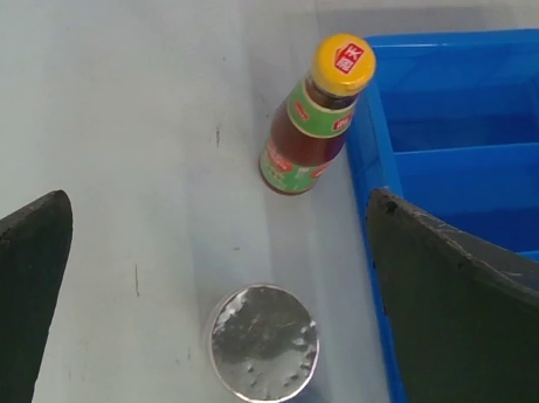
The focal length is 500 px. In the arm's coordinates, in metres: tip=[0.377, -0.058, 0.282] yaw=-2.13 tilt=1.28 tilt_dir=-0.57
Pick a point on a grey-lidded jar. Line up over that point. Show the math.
Grey-lidded jar: at (263, 342)
Going straight down, the gripper lands at: (209, 295)
Offset right in the image ≈ 0.026 m
Offset up in the image ≈ -0.038 m
Image right, in the arm's axes = (cos(yaw), sin(yaw)) = (cos(-2.13), sin(-2.13)) = (-0.531, -0.848)
Image up, in the arm's axes = (-sin(yaw), cos(yaw)) = (0.848, -0.531)
Move = offset right × image right + offset up × image up = 0.026 × (-0.531, -0.848) + (-0.038) × (0.848, -0.531) = (-0.046, -0.002) m
Target = tip + move = (0.377, -0.058) + (-0.046, -0.002) = (0.331, -0.060) m
Length of the move = √((-0.046)² + (-0.002)²) = 0.046 m
Lined up already (within 0.02 m)? 0.046 ≥ 0.02, so no
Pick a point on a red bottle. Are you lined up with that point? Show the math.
Red bottle: at (319, 118)
Going straight down, the gripper lands at: (209, 295)
Offset right in the image ≈ 0.064 m
Offset up in the image ≈ 0.086 m
Image right, in the arm's axes = (cos(yaw), sin(yaw)) = (cos(-2.13), sin(-2.13)) = (-0.531, -0.848)
Image up, in the arm's axes = (-sin(yaw), cos(yaw)) = (0.848, -0.531)
Move = offset right × image right + offset up × image up = 0.064 × (-0.531, -0.848) + 0.086 × (0.848, -0.531) = (0.039, -0.100) m
Target = tip + move = (0.377, -0.058) + (0.039, -0.100) = (0.416, -0.158) m
Length of the move = √(0.039² + (-0.100)²) = 0.107 m
Lined up (within 0.02 m)? 0.107 ≥ 0.02, so no
